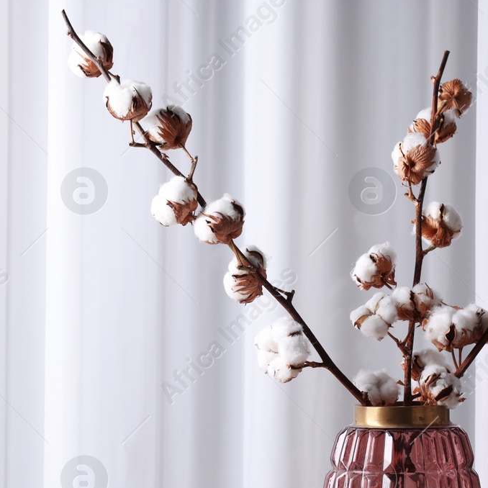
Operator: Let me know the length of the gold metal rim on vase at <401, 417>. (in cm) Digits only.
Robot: 9.1
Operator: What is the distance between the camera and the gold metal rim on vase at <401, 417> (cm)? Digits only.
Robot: 110.5
